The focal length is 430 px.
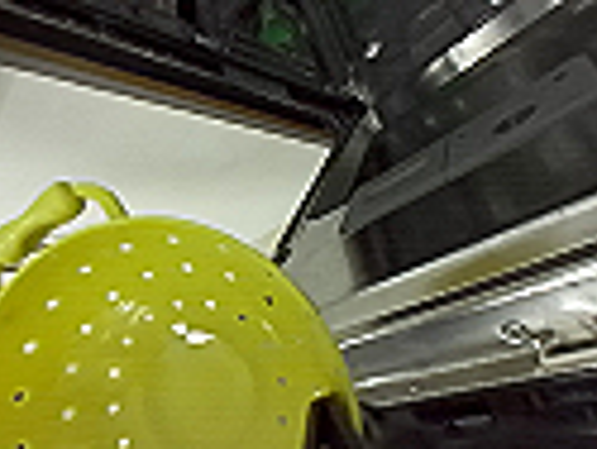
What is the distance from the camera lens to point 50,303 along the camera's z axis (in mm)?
163

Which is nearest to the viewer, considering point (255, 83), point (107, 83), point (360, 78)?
point (107, 83)

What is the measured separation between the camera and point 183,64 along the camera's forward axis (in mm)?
556

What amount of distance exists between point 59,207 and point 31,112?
1.201ft

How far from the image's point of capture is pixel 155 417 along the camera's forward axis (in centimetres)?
17.6

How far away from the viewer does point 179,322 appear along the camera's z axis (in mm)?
186

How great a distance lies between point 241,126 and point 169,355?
48.5cm

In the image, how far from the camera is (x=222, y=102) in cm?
61.2

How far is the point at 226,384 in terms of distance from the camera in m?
0.178

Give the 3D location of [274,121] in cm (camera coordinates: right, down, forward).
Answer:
(-3.9, -16.4, 68.6)

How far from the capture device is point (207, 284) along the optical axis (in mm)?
178

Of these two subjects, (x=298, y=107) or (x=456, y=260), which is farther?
(x=298, y=107)

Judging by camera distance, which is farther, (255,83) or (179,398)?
(255,83)

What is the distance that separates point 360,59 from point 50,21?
59.2 centimetres

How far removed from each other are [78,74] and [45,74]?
0.036 metres

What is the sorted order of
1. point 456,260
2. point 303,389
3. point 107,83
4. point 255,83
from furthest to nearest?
point 255,83 → point 107,83 → point 456,260 → point 303,389

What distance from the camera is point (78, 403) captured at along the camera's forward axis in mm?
169

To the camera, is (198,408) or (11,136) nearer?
(198,408)

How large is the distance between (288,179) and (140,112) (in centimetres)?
35.1

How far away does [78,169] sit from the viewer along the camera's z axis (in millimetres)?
580

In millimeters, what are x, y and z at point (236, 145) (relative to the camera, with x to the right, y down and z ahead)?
(-96, -122, 662)

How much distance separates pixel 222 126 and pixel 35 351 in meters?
0.482

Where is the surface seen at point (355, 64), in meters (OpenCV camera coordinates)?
(0.114, -0.321, 0.870)
